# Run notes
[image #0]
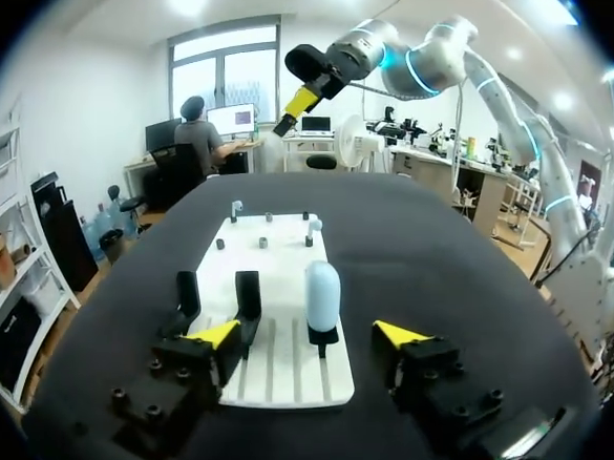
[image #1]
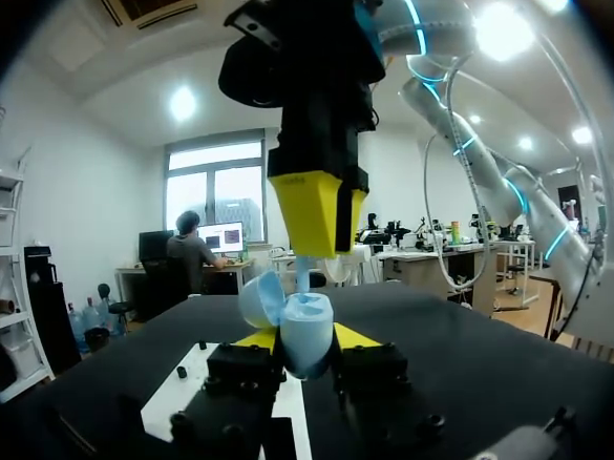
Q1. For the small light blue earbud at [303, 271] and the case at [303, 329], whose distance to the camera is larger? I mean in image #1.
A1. The small light blue earbud.

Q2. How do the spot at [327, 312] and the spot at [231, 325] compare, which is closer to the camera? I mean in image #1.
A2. The spot at [327, 312].

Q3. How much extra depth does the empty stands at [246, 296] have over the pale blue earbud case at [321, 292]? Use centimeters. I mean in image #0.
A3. Roughly 3.6 cm.

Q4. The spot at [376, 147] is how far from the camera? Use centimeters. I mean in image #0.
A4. Roughly 105.7 cm.

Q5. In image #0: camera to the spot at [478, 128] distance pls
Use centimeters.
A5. Roughly 232.6 cm.

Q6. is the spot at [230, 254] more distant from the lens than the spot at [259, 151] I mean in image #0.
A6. No.

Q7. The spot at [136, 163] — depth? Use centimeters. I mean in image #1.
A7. Roughly 231.2 cm.

